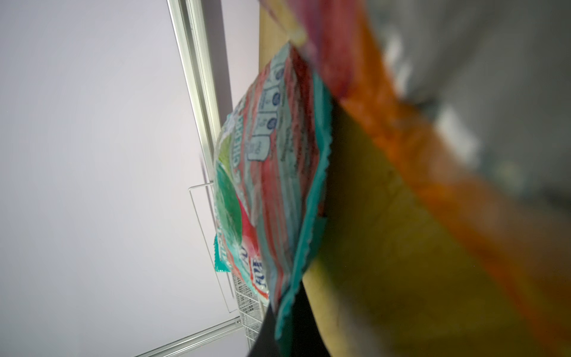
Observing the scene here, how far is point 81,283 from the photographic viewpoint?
15.40 inches

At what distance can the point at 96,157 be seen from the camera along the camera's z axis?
25.6 centimetres

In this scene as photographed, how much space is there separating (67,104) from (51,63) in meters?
0.038

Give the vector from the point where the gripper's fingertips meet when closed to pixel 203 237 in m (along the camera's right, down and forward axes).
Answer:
(-0.175, 0.077, 0.323)

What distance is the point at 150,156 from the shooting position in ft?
0.912

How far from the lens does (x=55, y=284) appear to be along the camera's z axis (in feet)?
1.218

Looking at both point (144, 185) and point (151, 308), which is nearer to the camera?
point (144, 185)

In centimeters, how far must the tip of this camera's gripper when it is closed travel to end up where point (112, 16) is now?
26.2

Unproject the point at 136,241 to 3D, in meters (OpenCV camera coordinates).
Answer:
(-0.282, 0.121, 0.370)

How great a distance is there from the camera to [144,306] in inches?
20.42

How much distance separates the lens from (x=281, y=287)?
6.2 centimetres

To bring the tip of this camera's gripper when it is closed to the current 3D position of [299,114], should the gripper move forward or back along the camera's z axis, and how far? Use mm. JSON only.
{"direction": "back", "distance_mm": 28}

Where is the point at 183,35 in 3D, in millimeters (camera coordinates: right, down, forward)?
(-103, -125, 195)

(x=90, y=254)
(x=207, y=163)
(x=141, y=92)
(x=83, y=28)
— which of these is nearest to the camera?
(x=83, y=28)

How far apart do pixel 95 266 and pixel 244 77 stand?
429 millimetres

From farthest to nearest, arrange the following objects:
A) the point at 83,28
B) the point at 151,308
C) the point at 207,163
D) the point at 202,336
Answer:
the point at 202,336 > the point at 151,308 > the point at 207,163 > the point at 83,28

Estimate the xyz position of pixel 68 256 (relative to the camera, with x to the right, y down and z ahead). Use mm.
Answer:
(-374, 134, 340)

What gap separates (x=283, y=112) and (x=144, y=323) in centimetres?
78.5

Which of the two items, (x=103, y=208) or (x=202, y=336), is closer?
(x=103, y=208)

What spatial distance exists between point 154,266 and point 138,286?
78mm

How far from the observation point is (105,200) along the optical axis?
29.8 centimetres

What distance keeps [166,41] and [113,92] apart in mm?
81

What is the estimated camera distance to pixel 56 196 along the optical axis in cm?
27.1

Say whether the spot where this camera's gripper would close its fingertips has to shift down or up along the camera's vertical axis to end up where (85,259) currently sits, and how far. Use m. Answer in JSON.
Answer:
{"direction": "down", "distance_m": 0.095}

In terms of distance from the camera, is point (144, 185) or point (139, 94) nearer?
point (139, 94)

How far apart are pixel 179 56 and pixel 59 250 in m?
0.366

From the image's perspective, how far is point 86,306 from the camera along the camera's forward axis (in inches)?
17.43
